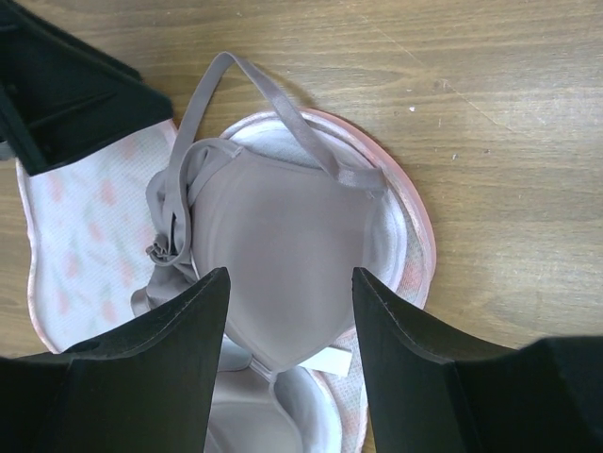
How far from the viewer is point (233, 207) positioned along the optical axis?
233mm

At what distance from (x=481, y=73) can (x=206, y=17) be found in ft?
0.597

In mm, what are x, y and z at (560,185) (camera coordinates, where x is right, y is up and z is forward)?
(143, 24, 205)

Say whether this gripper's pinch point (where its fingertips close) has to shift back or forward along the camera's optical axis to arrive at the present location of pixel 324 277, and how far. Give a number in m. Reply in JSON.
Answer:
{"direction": "forward", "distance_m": 0.081}

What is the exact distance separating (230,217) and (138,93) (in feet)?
0.289

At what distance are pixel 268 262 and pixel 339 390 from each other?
11.2 cm

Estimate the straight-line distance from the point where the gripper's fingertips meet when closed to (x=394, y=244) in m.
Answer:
0.090

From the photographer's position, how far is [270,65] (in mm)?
244

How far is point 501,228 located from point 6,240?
46.0 cm

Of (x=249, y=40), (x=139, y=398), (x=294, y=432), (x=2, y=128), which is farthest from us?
(x=294, y=432)

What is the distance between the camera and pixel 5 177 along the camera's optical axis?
360 mm

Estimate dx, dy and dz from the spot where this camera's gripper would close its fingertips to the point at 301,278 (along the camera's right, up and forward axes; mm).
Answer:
(5, -12, 86)

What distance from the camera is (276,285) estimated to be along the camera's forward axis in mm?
242

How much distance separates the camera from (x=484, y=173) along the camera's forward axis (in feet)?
0.709

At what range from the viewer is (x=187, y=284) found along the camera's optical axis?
0.265m

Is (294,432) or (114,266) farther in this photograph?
(114,266)

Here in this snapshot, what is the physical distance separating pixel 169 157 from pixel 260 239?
113 mm

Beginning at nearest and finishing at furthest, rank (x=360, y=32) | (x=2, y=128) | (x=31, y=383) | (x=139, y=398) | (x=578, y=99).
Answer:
(x=31, y=383), (x=139, y=398), (x=2, y=128), (x=578, y=99), (x=360, y=32)

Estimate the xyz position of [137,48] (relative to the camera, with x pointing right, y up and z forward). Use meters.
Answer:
(-0.126, 0.135, 0.275)

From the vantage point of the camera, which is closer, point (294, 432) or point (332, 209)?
point (332, 209)

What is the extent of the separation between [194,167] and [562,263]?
233 millimetres

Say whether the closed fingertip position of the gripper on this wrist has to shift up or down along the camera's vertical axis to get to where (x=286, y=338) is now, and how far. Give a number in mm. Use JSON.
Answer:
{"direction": "down", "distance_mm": 54}

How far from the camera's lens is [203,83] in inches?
10.33

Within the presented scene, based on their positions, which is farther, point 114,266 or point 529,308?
point 114,266

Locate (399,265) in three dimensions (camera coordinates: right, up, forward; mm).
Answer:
(56, -22, 217)

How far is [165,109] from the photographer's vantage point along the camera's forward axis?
22.1 cm

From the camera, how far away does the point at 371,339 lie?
0.353 feet
